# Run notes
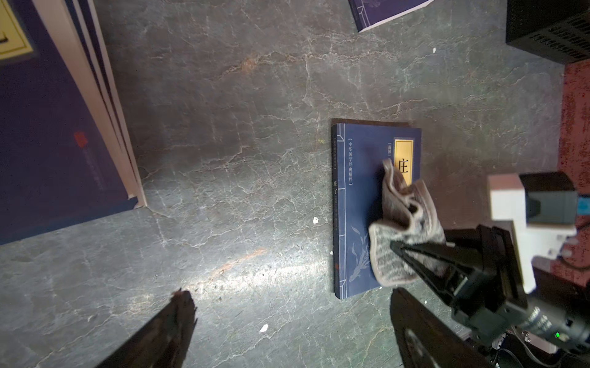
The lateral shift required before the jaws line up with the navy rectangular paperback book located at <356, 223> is seven centimetres to the right.
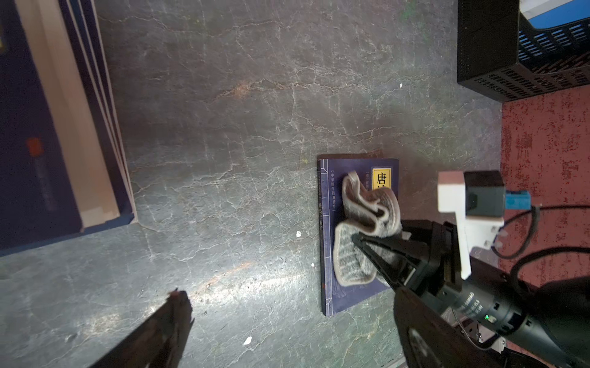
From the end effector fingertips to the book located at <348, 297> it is twenty-two centimetres.
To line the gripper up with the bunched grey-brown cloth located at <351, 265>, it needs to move eight centimetres to the right.
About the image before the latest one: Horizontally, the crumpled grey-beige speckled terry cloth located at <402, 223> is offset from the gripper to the right.
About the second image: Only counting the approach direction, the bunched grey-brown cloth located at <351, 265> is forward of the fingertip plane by fourteen centimetres.
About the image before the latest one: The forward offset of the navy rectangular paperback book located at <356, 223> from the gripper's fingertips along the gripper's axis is thirteen centimetres.
